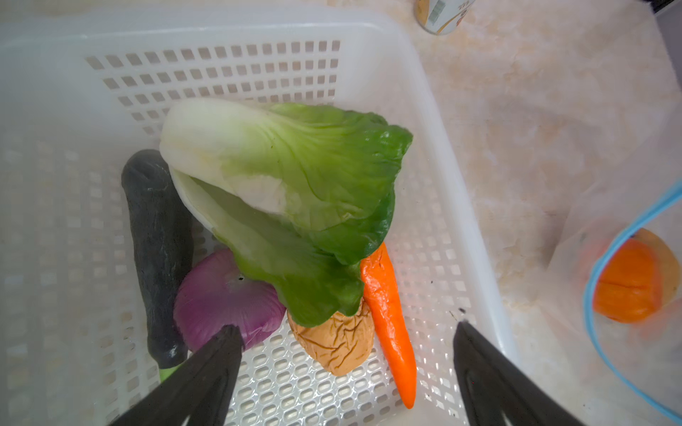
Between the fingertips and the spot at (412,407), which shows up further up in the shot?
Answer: The fingertips
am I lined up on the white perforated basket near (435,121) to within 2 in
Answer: No
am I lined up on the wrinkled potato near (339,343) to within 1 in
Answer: No
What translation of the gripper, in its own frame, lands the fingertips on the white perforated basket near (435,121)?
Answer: Right 6.7 cm, up 6.0 cm, forward 11.3 cm
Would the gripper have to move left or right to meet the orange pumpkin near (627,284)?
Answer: Right
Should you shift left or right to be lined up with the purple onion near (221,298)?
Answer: Left
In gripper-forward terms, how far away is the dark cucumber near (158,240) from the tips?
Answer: 8.7 cm
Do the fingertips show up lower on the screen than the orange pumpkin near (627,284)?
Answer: Yes
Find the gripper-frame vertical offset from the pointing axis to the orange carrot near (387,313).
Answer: Down 8.2 cm
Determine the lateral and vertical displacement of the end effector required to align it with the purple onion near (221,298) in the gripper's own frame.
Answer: Left 7.8 cm, down 3.2 cm
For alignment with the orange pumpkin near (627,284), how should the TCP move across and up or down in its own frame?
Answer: Right 25.1 cm, down 6.7 cm
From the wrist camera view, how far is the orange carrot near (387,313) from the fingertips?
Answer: 12.1 cm
